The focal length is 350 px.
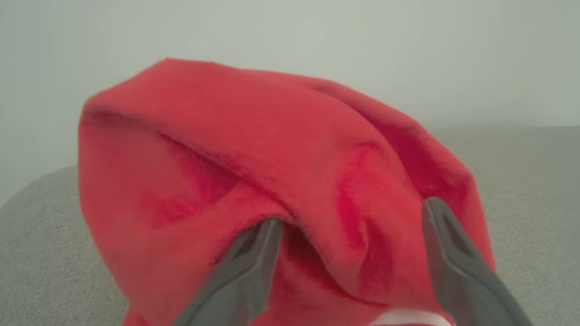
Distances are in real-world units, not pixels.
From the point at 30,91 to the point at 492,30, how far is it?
25.35 inches

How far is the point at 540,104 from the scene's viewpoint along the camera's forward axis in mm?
617

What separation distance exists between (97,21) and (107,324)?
356 mm

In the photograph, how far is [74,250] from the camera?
0.256 meters

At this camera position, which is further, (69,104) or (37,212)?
(69,104)

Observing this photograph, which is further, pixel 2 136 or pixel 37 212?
pixel 2 136

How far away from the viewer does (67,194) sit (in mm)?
309

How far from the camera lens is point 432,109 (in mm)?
587

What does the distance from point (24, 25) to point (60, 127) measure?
0.132m

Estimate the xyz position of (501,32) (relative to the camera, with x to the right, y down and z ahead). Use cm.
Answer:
(34.0, -21.4, 52.4)

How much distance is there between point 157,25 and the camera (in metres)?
0.452

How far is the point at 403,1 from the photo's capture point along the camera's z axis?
472mm

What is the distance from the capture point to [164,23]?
0.452m

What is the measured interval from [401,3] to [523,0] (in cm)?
20.8

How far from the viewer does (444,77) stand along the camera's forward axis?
560 millimetres

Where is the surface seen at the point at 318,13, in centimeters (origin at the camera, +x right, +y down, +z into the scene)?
(3.8, -19.8, 46.9)

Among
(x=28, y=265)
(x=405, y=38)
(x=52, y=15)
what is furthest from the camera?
(x=405, y=38)

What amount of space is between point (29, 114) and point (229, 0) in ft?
0.944

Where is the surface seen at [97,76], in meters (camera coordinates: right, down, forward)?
(-0.235, -0.107, 0.474)

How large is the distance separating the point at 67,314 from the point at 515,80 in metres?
0.693

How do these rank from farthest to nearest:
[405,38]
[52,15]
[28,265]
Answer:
[405,38] > [52,15] > [28,265]

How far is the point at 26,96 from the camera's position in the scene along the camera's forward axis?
467 mm

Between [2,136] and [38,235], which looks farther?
[2,136]
